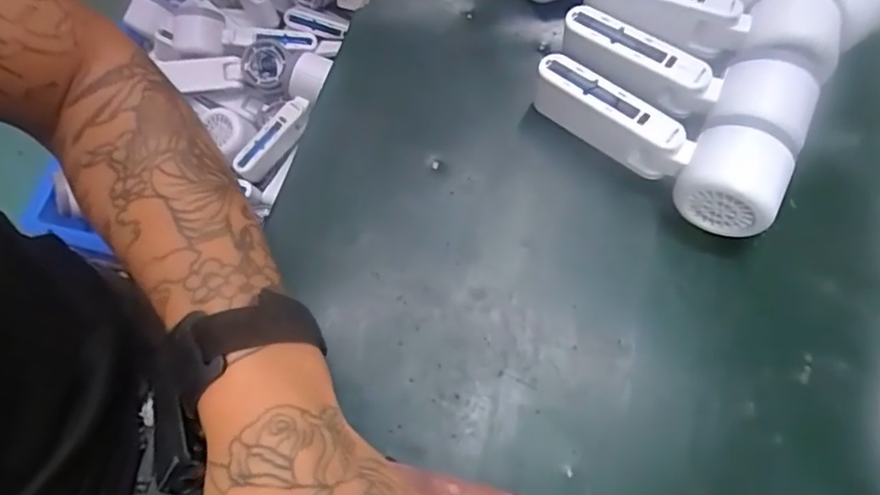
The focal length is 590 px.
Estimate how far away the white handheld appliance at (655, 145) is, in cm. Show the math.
Opposite edges: (533, 104), (782, 199)
Physical span ≈ 16.6 cm
Span in the image = sqrt((782 - 533)^2 + (199 - 104)^2) = 267 px
Depth = focal length * physical span / span in the image = 590 * 16.6 / 267 = 36.7 cm
